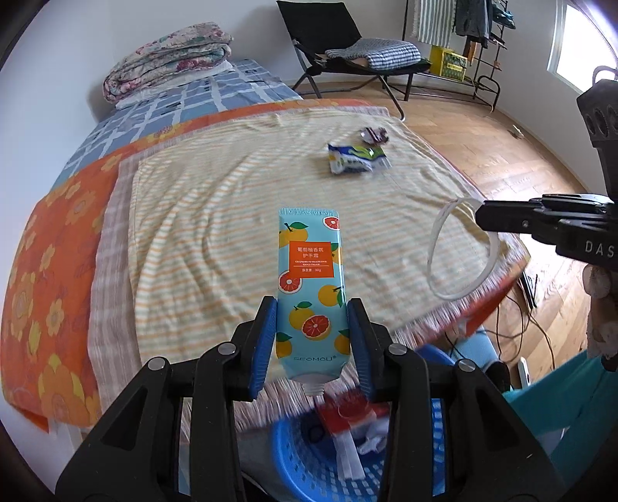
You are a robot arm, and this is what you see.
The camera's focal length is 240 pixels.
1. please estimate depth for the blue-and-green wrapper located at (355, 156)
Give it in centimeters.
Its depth is about 35.3 cm.
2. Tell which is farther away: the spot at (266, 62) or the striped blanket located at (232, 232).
The spot at (266, 62) is the farther one.
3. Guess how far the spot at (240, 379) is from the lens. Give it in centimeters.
Approximately 6.6 cm.
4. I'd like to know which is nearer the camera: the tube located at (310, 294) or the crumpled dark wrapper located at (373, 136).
The nearer one is the tube.
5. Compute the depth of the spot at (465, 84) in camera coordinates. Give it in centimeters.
153.5 cm from the camera.
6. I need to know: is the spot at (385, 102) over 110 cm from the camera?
Yes.
